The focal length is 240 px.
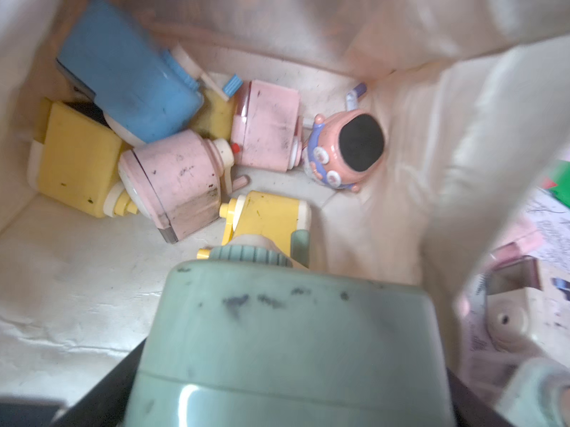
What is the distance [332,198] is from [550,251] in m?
0.288

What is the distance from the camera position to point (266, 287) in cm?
6.1

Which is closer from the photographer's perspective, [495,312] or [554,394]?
[554,394]

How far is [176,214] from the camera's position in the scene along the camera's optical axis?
19.5 centimetres

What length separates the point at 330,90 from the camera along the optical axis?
0.280 metres

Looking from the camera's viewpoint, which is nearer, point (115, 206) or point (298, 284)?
point (298, 284)

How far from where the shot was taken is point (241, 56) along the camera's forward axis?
0.830ft

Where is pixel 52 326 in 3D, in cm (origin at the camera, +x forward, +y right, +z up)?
(16.6, -16.7, -7.6)

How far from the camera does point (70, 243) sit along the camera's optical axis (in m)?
0.201

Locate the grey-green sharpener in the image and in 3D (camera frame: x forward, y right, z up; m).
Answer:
[289, 333], at (0.058, 0.001, -0.027)

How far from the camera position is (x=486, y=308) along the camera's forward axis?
0.854 ft

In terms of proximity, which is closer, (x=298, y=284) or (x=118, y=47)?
(x=298, y=284)

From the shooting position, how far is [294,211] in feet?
0.716

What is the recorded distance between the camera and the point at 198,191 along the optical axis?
192 millimetres

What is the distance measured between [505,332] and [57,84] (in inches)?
17.14

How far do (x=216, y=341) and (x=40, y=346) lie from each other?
189 mm

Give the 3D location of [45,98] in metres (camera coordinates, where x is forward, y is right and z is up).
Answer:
(0.178, -0.187, 0.084)

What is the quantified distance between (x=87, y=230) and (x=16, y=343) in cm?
8.9
